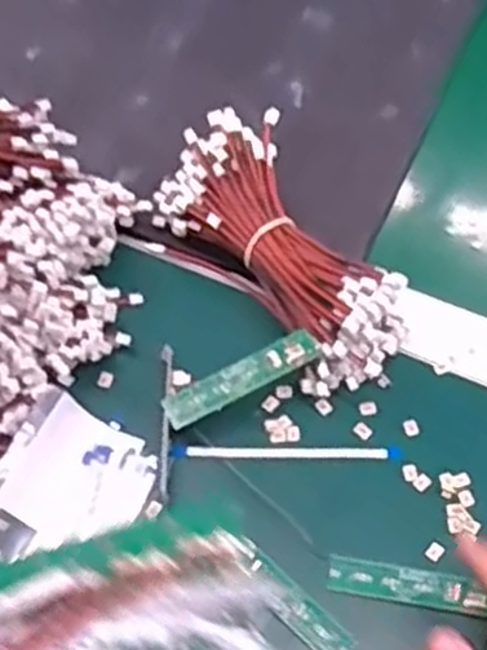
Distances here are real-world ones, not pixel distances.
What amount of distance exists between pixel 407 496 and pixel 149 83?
318mm

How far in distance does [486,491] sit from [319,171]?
215 mm

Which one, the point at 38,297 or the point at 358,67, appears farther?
the point at 358,67

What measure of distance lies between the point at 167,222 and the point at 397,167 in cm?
14.8

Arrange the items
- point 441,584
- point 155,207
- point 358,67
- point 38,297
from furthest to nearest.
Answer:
point 358,67, point 155,207, point 38,297, point 441,584

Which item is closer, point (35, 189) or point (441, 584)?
point (441, 584)

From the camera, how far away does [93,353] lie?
477mm

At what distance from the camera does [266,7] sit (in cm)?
62.8

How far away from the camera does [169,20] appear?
624 mm

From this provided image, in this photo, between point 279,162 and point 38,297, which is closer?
point 38,297

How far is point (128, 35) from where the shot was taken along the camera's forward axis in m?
0.62

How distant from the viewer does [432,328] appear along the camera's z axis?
493 mm

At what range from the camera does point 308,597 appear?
0.41m

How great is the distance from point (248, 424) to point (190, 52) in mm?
270

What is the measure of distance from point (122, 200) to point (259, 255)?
3.49 inches

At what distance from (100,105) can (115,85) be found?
1.8 cm

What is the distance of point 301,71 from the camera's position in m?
0.60

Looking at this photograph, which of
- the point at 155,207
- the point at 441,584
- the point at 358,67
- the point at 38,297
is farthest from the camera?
the point at 358,67

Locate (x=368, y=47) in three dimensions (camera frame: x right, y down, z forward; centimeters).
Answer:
(8.3, -18.0, 61.0)

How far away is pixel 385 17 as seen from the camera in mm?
624

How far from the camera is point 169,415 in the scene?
0.45m

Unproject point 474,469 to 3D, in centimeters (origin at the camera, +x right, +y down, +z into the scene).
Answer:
(11.9, 7.4, 45.1)

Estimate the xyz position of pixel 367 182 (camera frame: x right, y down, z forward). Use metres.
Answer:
(0.075, -0.084, 0.550)
